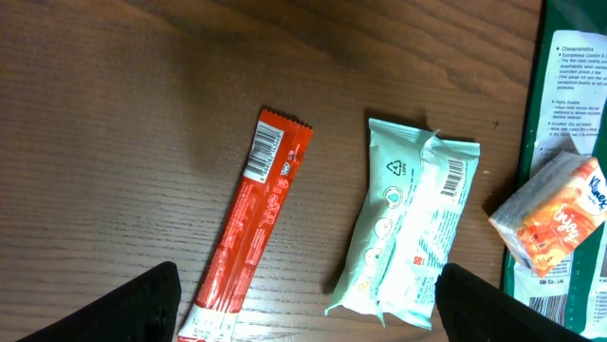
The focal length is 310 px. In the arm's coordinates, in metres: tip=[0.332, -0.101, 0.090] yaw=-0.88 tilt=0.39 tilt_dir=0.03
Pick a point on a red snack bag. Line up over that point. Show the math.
Red snack bag: pixel (281, 139)
Spot straight below the gripper: (266, 205)
Offset right in the image: about 0.009 m
Offset up in the image: about 0.039 m
Image right, in the arm's axes = (cos(yaw), sin(yaw)) = (cos(-0.88), sin(-0.88)) = (0.637, -0.771)
Image up, in the arm's axes = (-sin(yaw), cos(yaw)) = (0.771, 0.637)
Move = offset right * image right + offset up * image up = 0.009 * (0.637, -0.771) + 0.039 * (0.771, 0.637) = (0.036, 0.018) m
New position = tip + move = (0.332, -0.101) + (0.036, 0.018) = (0.368, -0.083) m
Length of the move = sqrt(0.036^2 + 0.018^2) = 0.040 m
Lined up before the move (within 0.02 m)? 0.040 >= 0.02, so no
